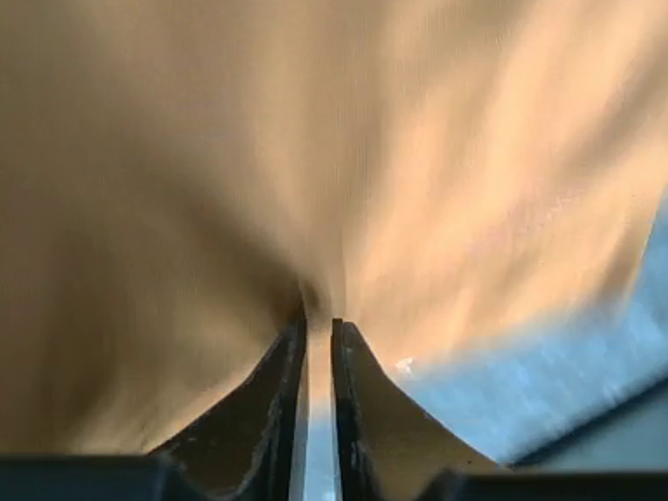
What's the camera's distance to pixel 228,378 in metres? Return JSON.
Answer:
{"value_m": 0.15}
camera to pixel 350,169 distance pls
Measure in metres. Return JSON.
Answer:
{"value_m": 0.14}
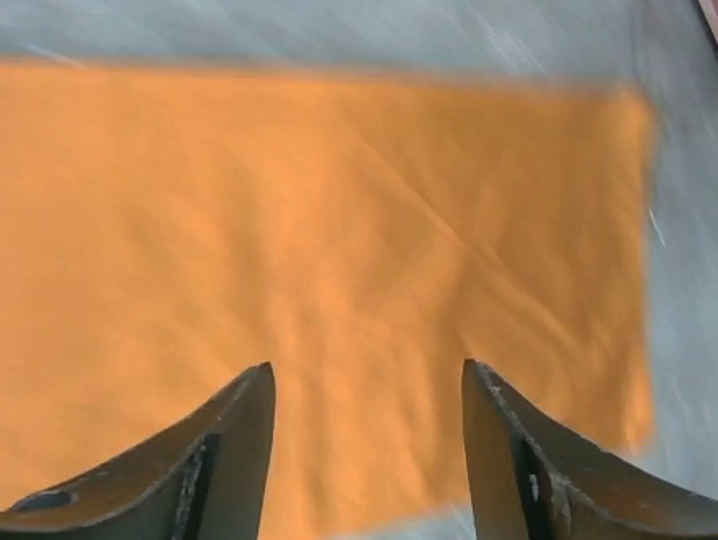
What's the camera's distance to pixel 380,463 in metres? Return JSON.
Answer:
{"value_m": 0.34}
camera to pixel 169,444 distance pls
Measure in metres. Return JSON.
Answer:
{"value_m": 0.10}
